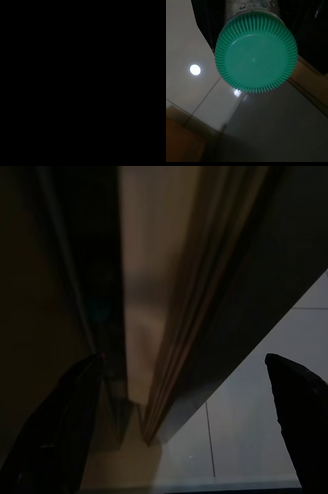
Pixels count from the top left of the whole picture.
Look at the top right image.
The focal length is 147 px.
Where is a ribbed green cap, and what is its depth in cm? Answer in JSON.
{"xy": [256, 52], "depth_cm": 5.9}
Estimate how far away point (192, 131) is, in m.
0.787
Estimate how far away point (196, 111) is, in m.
0.750
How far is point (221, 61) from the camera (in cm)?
6.5
